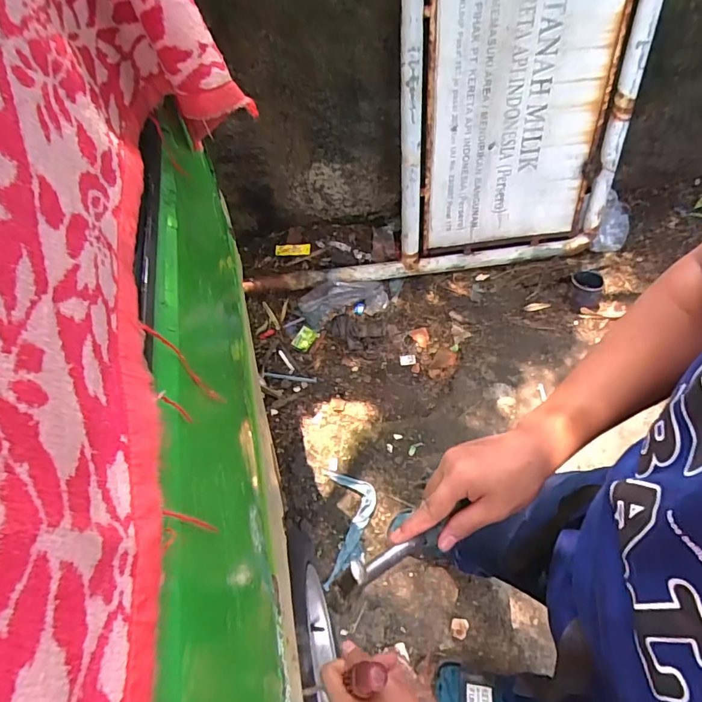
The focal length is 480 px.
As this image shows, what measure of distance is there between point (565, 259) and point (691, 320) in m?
1.349

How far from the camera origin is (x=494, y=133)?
1.384m

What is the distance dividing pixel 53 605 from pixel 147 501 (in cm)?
10.3

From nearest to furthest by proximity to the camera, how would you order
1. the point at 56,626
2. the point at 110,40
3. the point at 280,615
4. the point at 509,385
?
the point at 56,626 → the point at 110,40 → the point at 280,615 → the point at 509,385

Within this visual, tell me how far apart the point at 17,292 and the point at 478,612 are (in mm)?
1170

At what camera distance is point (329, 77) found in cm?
133.1

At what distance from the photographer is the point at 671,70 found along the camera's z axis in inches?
56.14

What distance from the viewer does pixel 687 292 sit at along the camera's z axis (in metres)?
0.378

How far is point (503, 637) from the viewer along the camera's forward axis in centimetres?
109.4

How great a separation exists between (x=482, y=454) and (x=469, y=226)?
4.155 feet

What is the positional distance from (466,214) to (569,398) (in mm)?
1224

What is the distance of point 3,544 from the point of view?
0.698 ft

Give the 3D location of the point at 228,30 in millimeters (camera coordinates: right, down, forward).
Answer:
(-310, -810, 1206)

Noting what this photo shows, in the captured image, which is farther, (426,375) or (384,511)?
(426,375)

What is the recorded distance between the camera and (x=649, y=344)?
0.389 m

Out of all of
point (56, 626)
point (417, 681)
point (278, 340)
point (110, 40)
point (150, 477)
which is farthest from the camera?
point (278, 340)

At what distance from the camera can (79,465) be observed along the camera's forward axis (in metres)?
0.294

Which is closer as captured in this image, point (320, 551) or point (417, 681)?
point (417, 681)

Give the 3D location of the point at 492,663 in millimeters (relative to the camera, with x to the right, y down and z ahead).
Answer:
(318, 704, 1076)

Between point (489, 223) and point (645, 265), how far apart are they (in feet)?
1.765

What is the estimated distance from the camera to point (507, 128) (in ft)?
4.518

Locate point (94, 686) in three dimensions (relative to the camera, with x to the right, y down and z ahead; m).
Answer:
(-0.134, 0.175, 0.249)

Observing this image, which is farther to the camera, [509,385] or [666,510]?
[509,385]
